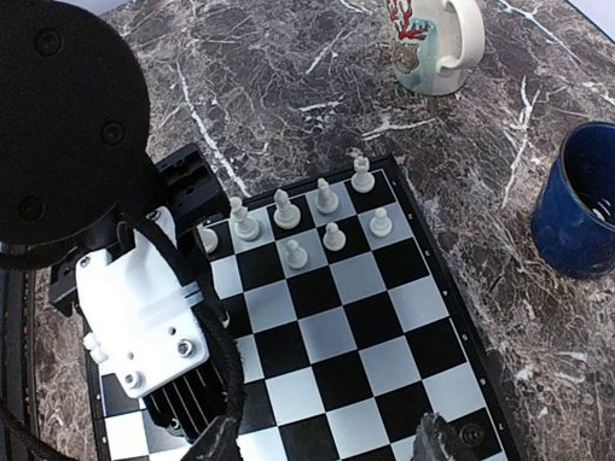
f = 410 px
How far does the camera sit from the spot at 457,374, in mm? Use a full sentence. Along the camera's viewing axis, the spot at 457,374 is 238 mm out.
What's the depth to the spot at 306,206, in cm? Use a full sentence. The spot at 306,206 lies at roughly 31.4 cm from the camera.
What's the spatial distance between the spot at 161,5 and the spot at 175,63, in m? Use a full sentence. The actual distance between the spot at 161,5 and the spot at 175,63 is close to 0.188 m.
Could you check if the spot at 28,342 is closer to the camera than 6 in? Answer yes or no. no
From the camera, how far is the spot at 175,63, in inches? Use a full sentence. The spot at 175,63 has a depth from the camera of 18.4 in.
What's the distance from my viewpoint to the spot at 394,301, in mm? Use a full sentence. The z-distance from the camera to the spot at 394,301 is 268 mm.
